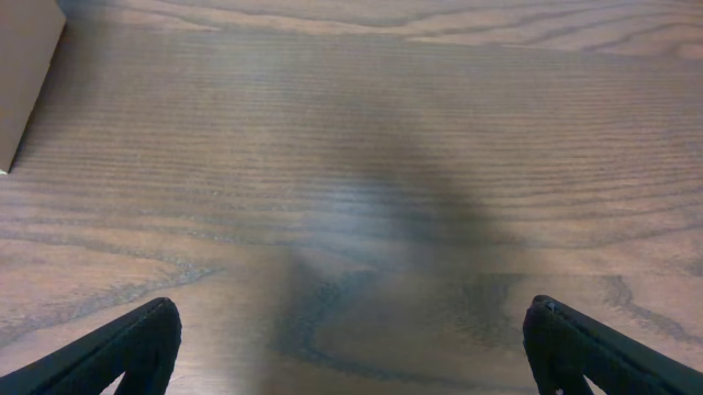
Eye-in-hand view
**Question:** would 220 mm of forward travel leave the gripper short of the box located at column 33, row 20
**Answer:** nope

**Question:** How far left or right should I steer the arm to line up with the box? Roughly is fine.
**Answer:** 197 mm left

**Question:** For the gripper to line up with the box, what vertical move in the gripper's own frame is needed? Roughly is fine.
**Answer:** 79 mm up

